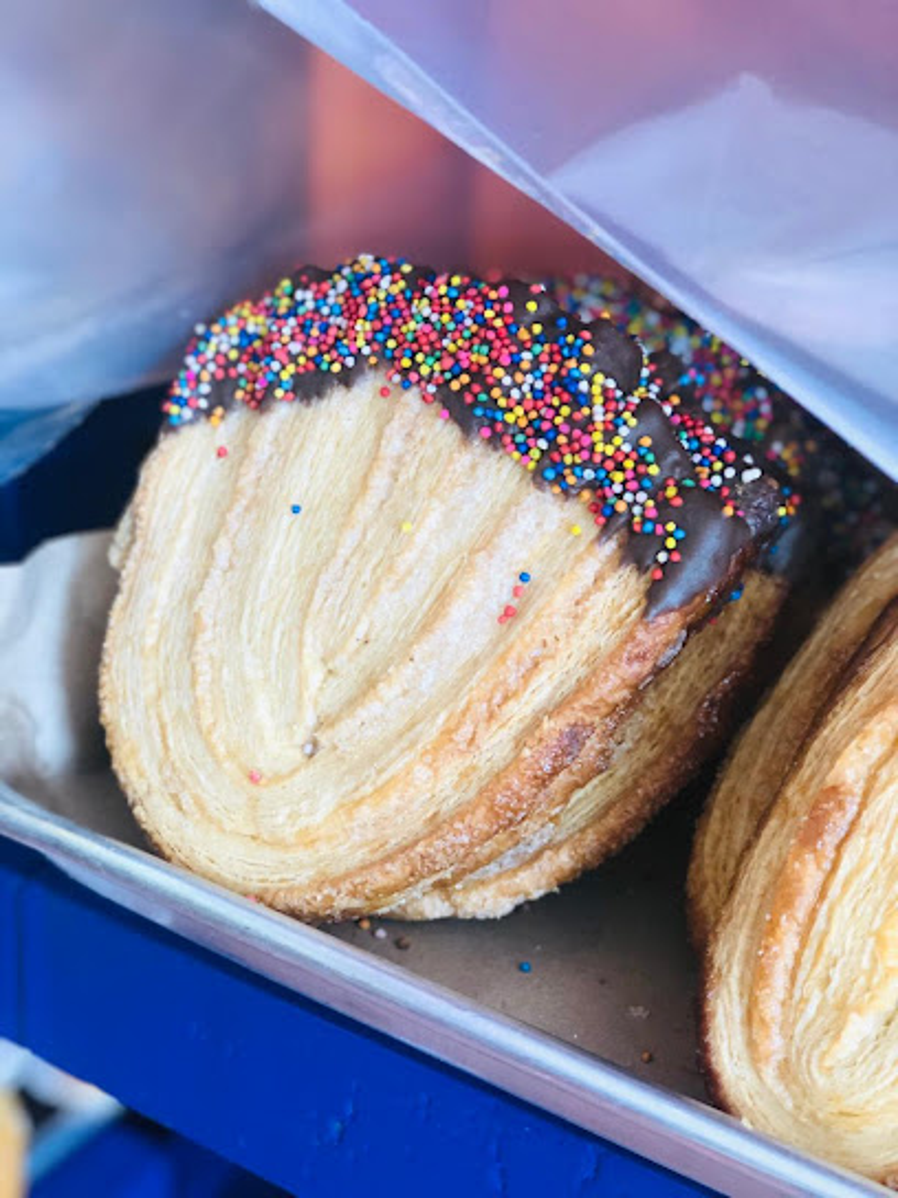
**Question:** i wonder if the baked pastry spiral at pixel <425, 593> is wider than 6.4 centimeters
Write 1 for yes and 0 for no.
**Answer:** 1

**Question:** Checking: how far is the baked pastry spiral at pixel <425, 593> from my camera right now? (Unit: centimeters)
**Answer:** 31.3 centimeters

